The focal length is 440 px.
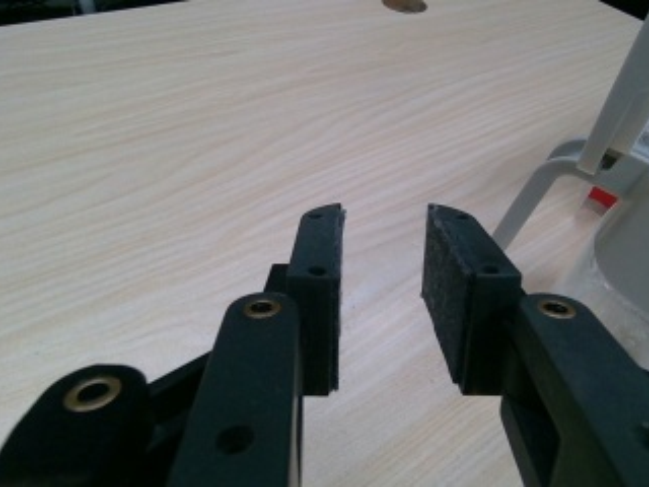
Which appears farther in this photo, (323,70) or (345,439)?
(323,70)

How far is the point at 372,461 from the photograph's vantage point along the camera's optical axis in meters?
0.172

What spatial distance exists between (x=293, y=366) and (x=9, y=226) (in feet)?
0.791

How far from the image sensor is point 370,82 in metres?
0.355

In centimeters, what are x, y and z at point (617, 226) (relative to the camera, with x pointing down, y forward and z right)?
(-0.6, 14.5, 10.2)

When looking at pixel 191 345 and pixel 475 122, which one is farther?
pixel 475 122

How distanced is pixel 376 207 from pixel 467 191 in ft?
0.206

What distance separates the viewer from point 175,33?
15.34 inches

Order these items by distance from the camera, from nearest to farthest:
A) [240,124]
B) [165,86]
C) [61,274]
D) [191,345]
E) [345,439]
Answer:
[345,439]
[191,345]
[61,274]
[240,124]
[165,86]

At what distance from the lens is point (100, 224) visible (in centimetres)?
24.4

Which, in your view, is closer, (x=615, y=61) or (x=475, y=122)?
(x=475, y=122)

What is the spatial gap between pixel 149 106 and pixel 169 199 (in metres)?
0.098

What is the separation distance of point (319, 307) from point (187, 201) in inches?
7.72

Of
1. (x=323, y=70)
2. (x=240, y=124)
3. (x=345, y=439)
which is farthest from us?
(x=323, y=70)

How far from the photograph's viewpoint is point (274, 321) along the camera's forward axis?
0.072 meters

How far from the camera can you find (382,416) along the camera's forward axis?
7.19 inches

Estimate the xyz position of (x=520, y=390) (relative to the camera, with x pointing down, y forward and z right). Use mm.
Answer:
(25, 71, 33)

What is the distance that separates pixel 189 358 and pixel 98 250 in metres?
0.082

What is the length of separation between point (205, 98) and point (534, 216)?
9.53 inches

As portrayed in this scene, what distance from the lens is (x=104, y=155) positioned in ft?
0.920

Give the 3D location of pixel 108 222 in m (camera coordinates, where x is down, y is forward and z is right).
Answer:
(-0.011, 0.246, -0.116)

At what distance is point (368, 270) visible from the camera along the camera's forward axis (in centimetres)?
23.2

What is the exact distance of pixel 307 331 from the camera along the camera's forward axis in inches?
3.27
